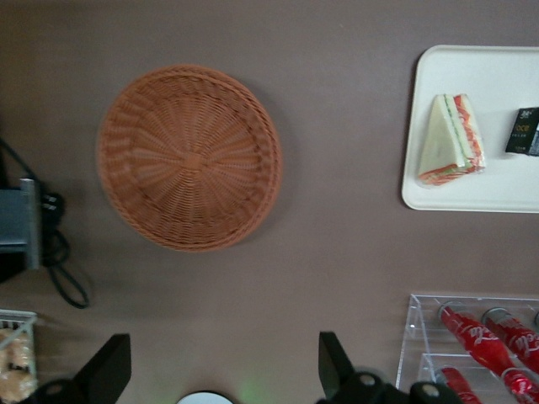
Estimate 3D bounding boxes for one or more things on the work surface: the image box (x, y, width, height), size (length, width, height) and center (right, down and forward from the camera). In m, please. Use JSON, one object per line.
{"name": "round wicker basket", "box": [98, 65, 184, 187], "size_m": [0.286, 0.280, 0.052], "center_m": [-0.124, -0.065, 0.541]}

